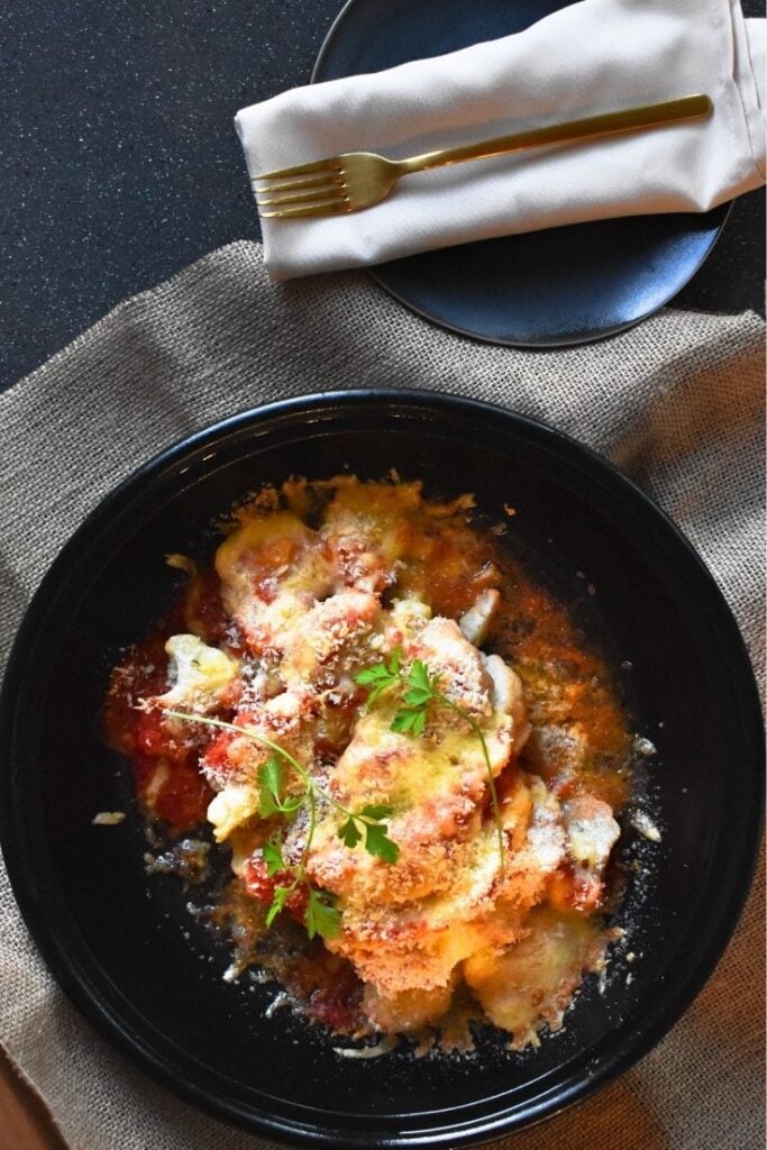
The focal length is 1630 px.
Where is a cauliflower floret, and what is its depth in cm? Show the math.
Pixel: (197, 674)
Opposite edges: (189, 710), (201, 639)
Apparent span = sqrt((201 - 189)**2 + (710 - 639)**2) = 72 px
Physical span ~ 3.0 cm
Depth = focal length * physical span / apparent span = 1630 * 3.0 / 72 = 67.9 cm
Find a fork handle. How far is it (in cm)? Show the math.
Pixel: (568, 133)
Opposite edges: (398, 164), (711, 102)
Apparent span = sqrt((711 - 398)**2 + (164 - 102)**2) = 319 px
Physical span ~ 13.3 cm
Depth = focal length * physical span / apparent span = 1630 * 13.3 / 319 = 68.0 cm
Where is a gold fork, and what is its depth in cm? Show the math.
Pixel: (383, 175)
Opposite edges: (255, 199), (711, 102)
Apparent span = sqrt((711 - 255)**2 + (199 - 102)**2) = 466 px
Physical span ~ 19.5 cm
Depth = focal length * physical span / apparent span = 1630 * 19.5 / 466 = 68.2 cm
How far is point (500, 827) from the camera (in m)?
0.649
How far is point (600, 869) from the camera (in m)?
0.688
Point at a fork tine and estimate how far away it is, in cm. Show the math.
Pixel: (308, 209)
Opposite edges: (259, 216), (348, 204)
Apparent span = sqrt((348 - 259)**2 + (216 - 204)**2) = 90 px
Physical span ~ 3.7 cm
Depth = focal length * physical span / apparent span = 1630 * 3.7 / 90 = 67.0 cm
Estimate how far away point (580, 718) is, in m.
0.711
